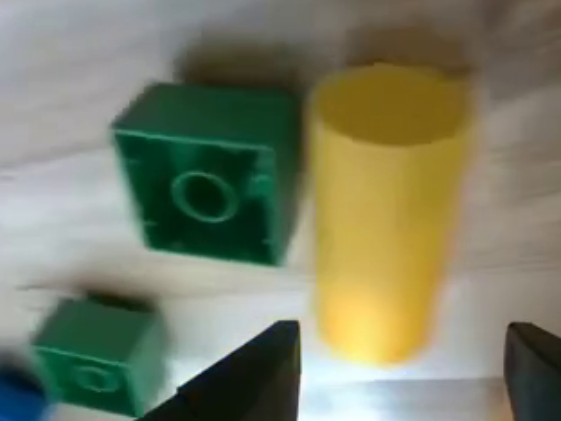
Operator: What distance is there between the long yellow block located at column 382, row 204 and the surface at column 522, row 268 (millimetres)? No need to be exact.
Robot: 57 millimeters
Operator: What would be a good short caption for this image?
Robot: Gripper above a yellow cylinder and green blocks
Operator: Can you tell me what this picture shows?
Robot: A slightly blurry close-up of a yellow cylinder and two green toy blocks on a pale wood-like surface, with dark gripper fingers at the bottom edge.
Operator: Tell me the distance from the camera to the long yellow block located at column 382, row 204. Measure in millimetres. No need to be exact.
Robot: 106 millimeters
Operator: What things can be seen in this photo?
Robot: two green blocks, a yellow cylinder, part of something blue, black gripper fingers
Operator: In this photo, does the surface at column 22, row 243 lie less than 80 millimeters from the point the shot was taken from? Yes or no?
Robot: no
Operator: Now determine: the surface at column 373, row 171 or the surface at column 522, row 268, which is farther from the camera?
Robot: the surface at column 522, row 268
